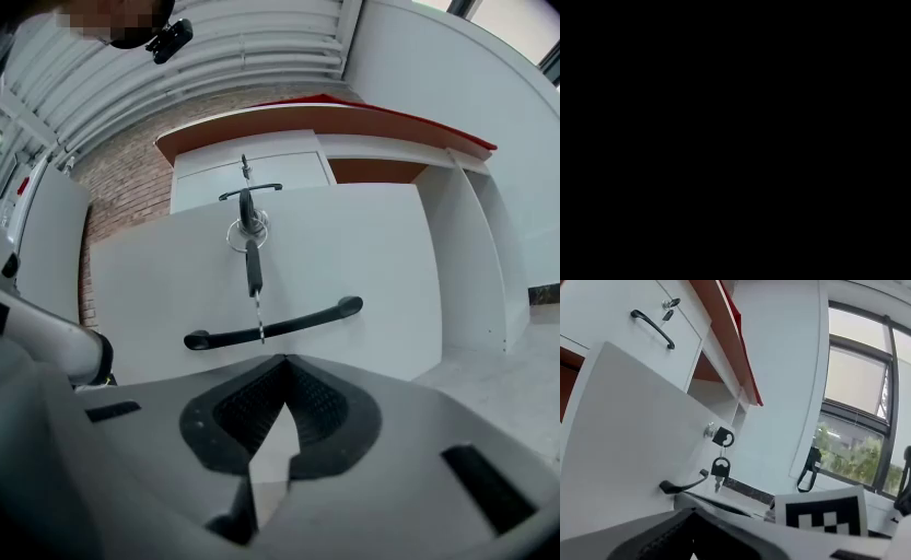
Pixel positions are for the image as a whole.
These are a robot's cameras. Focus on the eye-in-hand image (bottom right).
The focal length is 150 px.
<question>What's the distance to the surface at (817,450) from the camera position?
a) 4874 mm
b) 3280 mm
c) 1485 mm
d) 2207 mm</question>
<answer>c</answer>
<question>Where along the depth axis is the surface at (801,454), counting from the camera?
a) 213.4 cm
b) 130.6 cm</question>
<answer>b</answer>
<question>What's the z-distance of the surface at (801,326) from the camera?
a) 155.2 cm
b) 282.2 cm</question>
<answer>a</answer>
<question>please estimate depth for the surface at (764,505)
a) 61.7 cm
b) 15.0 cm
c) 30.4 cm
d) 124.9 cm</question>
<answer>d</answer>
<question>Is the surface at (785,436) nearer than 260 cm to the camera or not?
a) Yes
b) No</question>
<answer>a</answer>
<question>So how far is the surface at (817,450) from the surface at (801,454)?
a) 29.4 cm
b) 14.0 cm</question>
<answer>a</answer>
